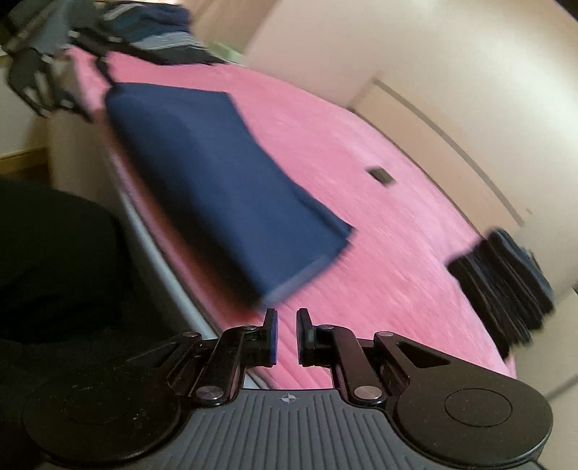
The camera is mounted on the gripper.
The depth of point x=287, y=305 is 25.0 cm.
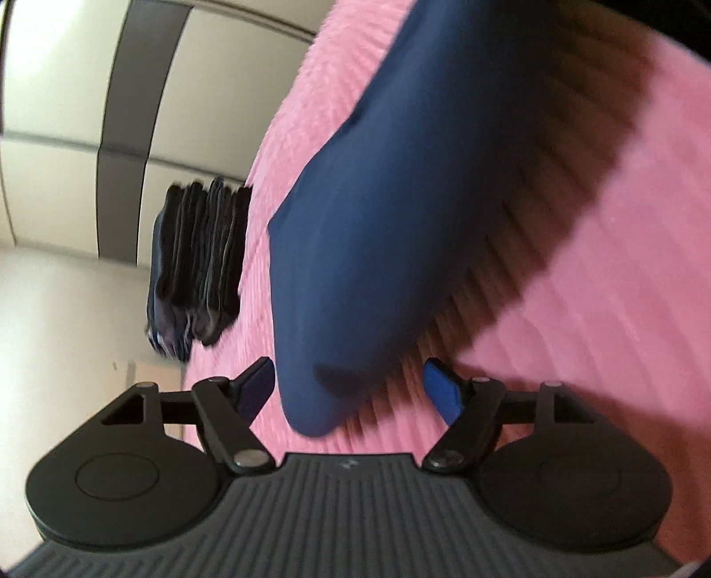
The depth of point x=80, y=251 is 159.8 cm.
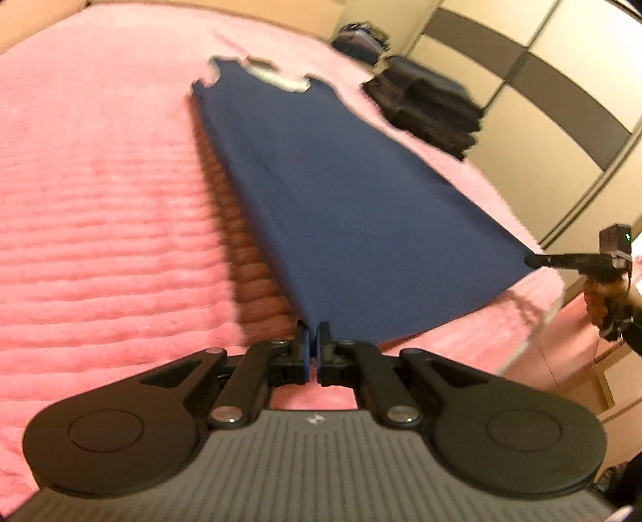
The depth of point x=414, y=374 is 8.2 cm.
